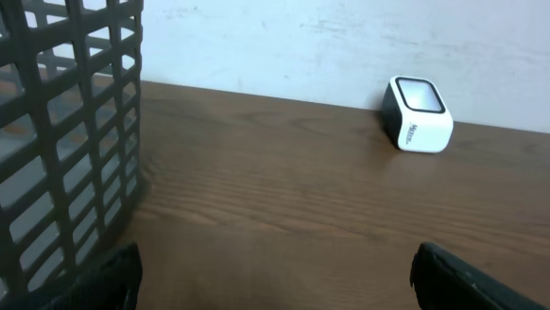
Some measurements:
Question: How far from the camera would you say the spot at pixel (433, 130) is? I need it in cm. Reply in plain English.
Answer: The distance between the lens and the spot at pixel (433, 130) is 48 cm.

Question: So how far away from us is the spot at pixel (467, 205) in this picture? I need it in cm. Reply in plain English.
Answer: Relative to the camera, the spot at pixel (467, 205) sits at a depth of 40 cm.

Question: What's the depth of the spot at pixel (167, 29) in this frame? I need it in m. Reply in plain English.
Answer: Along the camera's viewing axis, the spot at pixel (167, 29) is 0.54 m out.

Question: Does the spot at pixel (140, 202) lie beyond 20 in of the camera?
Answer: nope

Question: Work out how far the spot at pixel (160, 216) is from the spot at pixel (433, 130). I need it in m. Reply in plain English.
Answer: The spot at pixel (160, 216) and the spot at pixel (433, 130) sit about 0.41 m from each other.

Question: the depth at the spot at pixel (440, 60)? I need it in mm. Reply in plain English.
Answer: In camera coordinates, the spot at pixel (440, 60) has a depth of 560 mm.

